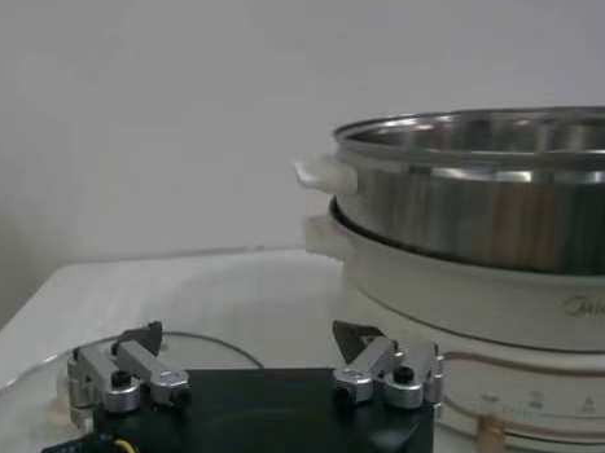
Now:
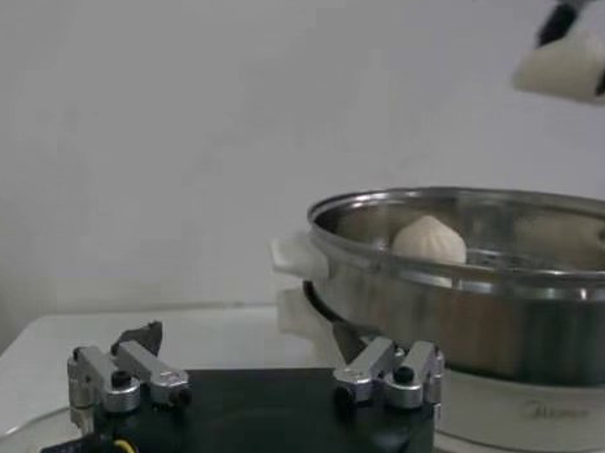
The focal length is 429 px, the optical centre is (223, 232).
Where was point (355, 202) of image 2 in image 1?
[381, 128]
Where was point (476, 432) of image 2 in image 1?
[513, 334]
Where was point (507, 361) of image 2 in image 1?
[549, 254]
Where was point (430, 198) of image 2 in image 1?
[463, 122]
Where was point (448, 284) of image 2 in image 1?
[485, 176]
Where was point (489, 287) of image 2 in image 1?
[529, 176]
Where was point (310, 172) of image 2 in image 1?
[331, 110]
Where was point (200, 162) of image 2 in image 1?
[217, 103]
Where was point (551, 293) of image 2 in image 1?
[598, 176]
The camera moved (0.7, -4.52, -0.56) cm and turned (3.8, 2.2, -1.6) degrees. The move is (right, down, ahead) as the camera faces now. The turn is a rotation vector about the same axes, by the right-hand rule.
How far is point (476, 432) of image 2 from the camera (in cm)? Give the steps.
In image 1: (513, 334)
Lens distortion: small
Corrected for the turn = (513, 334) rotated by (-3.8, -2.2, 1.6) degrees = (491, 369)
Shift in y = 369 - 432 = -63 px
Pixels from centre = 369 - 232 = 137 px
Depth = (focal length * move down - pixels from centre * move ahead) / shift = (429 * (-4.52) - 137 * (-0.56)) / (-63) = (-1939.08 - (-76.72)) / (-63) = -1862.36 / (-63) = 29.6 cm
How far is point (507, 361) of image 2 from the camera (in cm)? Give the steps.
In image 1: (549, 254)
Lens distortion: small
Corrected for the turn = (549, 254) rotated by (-3.8, -2.2, 1.6) degrees = (525, 290)
Shift in y = 290 - 361 = -71 px
Pixels from centre = 290 - 232 = 58 px
Depth = (focal length * move down - pixels from centre * move ahead) / shift = (429 * (-4.52) - 58 * (-0.56)) / (-71) = (-1939.08 - (-32.48)) / (-71) = -1906.6 / (-71) = 26.9 cm
